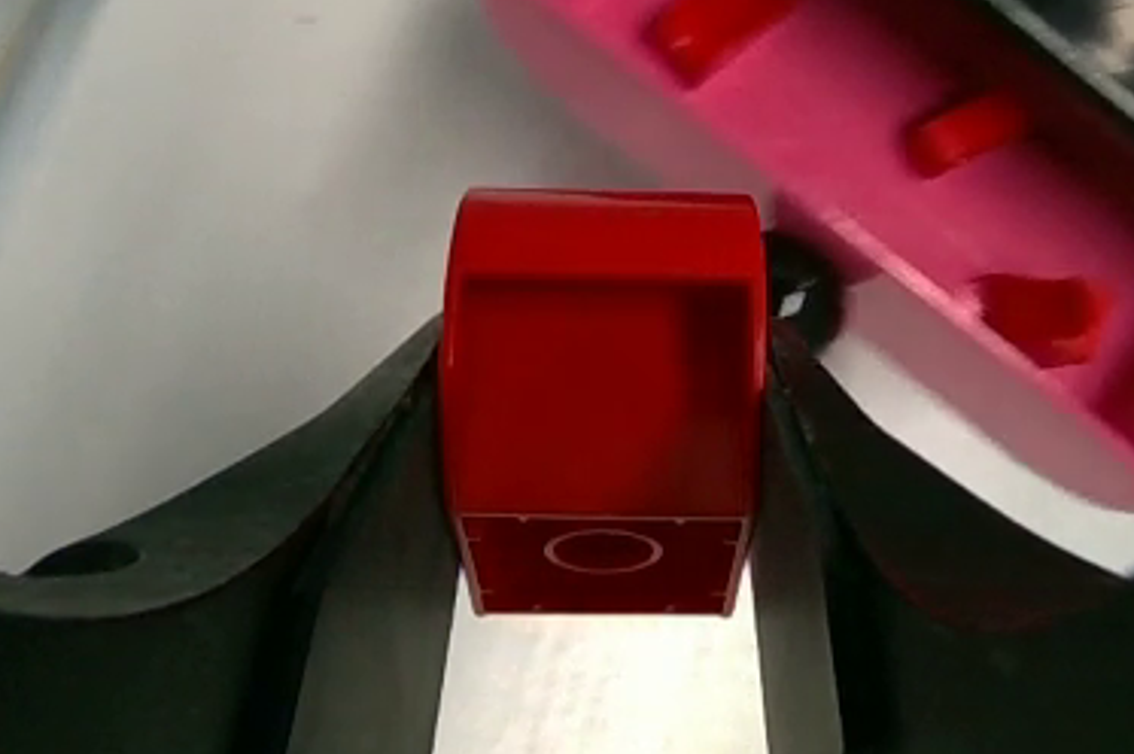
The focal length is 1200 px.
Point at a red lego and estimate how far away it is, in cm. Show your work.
Position in the image: (603, 433)
Edge pixels: (439, 401), (764, 401)
Span in pixels = 764 - 439 = 325 px
True span ≈ 3.3 cm
Depth = focal length * true span / span in pixels = 1200 * 3.3 / 325 = 12.2 cm
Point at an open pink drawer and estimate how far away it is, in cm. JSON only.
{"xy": [603, 74], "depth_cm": 24.7}
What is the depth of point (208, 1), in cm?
39.4
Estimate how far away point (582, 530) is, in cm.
12.2
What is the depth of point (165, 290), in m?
0.373
